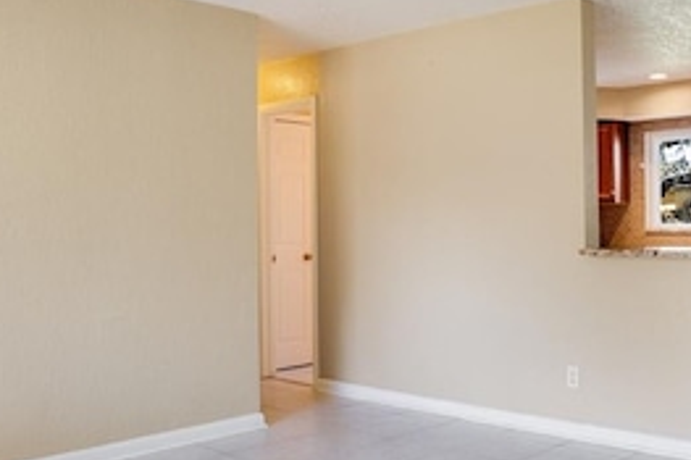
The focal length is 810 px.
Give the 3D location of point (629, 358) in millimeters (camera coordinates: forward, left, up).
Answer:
(4310, -1578, -711)

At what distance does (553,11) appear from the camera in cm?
455

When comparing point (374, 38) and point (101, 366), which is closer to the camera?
point (101, 366)

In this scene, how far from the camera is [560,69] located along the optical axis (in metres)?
4.53

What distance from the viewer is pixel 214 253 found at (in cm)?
492

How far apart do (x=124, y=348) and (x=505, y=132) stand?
2471 millimetres

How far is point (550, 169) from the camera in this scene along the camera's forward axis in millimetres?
4612

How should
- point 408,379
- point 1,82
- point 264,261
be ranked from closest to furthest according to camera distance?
point 1,82 → point 408,379 → point 264,261

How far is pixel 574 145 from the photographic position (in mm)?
4467

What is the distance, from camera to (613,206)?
8.00 meters

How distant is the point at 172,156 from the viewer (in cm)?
476

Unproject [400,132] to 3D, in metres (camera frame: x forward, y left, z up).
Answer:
(5.46, -0.40, 0.66)

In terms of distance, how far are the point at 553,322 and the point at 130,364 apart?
2.36 m

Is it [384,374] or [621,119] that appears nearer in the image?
[384,374]

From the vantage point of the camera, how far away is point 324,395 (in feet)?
19.6

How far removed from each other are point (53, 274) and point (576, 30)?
3066mm

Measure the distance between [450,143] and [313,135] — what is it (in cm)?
131

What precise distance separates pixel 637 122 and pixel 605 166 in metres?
0.56

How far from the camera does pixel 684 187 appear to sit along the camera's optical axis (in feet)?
24.7

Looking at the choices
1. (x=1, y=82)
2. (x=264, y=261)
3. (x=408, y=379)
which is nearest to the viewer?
(x=1, y=82)

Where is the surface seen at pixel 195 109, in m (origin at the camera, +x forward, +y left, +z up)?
(4.85, 0.83, 0.70)

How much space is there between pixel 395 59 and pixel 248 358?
2.18m
